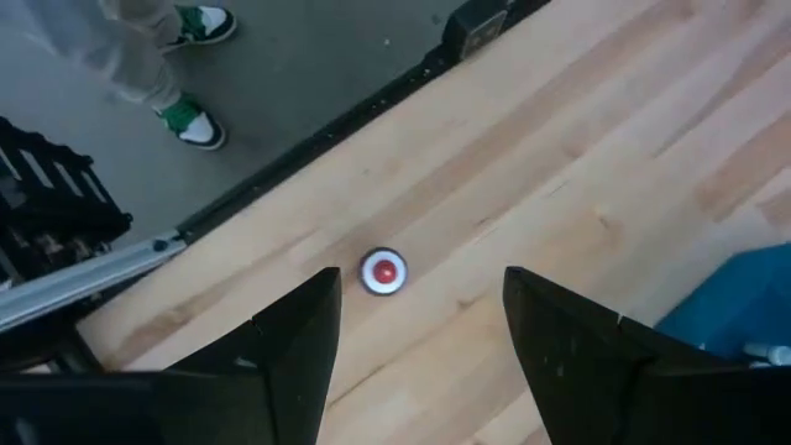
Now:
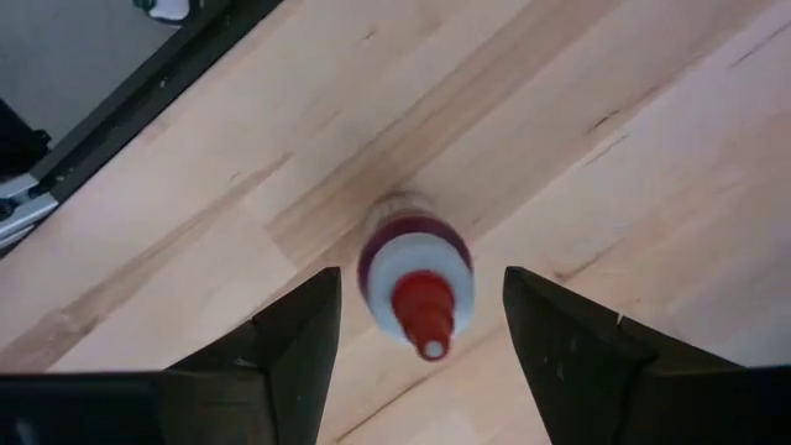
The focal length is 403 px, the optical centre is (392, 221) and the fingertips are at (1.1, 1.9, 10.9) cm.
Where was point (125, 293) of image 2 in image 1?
[212, 300]
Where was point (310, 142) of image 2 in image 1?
[330, 222]
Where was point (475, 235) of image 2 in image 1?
[415, 278]
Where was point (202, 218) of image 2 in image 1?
[265, 259]
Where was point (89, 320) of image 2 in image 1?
[188, 316]
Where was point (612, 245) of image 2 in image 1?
[492, 287]
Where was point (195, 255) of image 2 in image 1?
[257, 280]
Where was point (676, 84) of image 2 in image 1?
[518, 206]
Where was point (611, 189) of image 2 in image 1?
[489, 257]
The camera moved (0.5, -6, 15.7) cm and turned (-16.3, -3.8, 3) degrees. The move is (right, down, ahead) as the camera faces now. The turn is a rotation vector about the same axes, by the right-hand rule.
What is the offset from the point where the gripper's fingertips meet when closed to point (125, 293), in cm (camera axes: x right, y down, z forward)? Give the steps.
Match in image 1: (212, 300)
Lens distortion: small
With the camera's turn undone = (212, 300) rotated by (16.3, 3.8, -3) degrees = (247, 192)
Shift in x = 247 - 125 = 122 px
Pixels from centre = 247 - 392 = -145 px
Depth = (focal length * move right - pixels from centre * move ahead) / shift = (403 * 0.5 - (-145) * 15.7) / 122 = (201.5 - (-2276.5)) / 122 = 2478 / 122 = 20.3 cm
Right of the camera ≈ -13.6 cm
Down from the camera ≈ 3.7 cm
Offset = (right, down, depth) - fingertips = (-13.6, 3.7, 20.3) - (1.1, 1.9, 10.9) = (-14.7, 1.8, 9.4) cm
Between the fingers? no
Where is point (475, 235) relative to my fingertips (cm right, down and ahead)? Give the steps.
Match in image 1: (415, 278)
Lens distortion: small
With the camera's turn undone = (415, 278) rotated by (16.3, 3.8, -3) degrees = (442, 161)
Shift in y = 161 - 235 = -74 px
Pixels from centre = 161 - 221 = -60 px
Depth = (focal length * move down - pixels from centre * move ahead) / shift = (403 * (-6) - (-60) * 15.7) / (-74) = (-2418 - (-942)) / (-74) = -1476 / (-74) = 19.9 cm
Right of the camera = (x - centre x) * depth / focal length = (475 - 392) * 19.9 / 403 = 4.1 cm
Down from the camera = (y - centre y) * depth / focal length = (235 - 221) * 19.9 / 403 = 0.7 cm
Offset = (right, down, depth) - fingertips = (4.1, 0.7, 19.9) - (1.1, 1.9, 10.9) = (3.0, -1.2, 9.0) cm
Between the fingers? no
